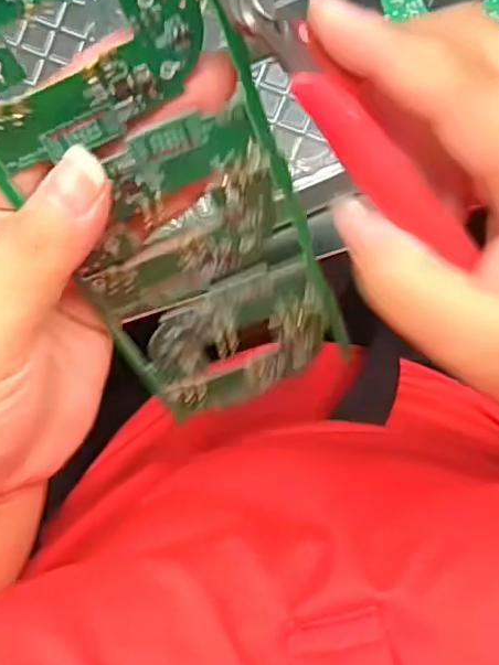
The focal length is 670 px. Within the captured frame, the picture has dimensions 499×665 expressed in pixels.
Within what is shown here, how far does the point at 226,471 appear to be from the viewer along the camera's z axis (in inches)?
11.69

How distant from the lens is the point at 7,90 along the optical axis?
0.149 metres

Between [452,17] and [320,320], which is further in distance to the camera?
[320,320]

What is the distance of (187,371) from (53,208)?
8.6 centimetres

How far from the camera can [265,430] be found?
1.111ft

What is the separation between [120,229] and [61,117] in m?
0.038

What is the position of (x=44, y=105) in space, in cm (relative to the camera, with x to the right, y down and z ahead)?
(-4.8, -5.4, 15.3)

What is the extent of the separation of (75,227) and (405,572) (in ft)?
0.457

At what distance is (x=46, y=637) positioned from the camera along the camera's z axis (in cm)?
20.8

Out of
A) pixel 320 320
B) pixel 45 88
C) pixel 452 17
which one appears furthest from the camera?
pixel 320 320

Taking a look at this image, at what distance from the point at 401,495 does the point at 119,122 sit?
0.524ft

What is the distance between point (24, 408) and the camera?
0.179m

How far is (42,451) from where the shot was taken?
0.204m

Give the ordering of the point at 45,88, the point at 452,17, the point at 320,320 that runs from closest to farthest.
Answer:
the point at 45,88 → the point at 452,17 → the point at 320,320

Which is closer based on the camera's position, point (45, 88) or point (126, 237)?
point (45, 88)

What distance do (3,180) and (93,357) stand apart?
67 millimetres

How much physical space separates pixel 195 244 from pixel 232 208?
1.5 cm

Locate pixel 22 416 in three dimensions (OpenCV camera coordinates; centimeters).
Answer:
(-6.2, 2.3, 18.0)

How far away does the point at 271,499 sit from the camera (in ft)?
0.839

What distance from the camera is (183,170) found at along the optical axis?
6.96 inches

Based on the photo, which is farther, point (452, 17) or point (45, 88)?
point (452, 17)

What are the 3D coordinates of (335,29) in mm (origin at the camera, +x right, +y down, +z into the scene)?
(20, -72, 158)

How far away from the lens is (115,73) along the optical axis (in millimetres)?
152
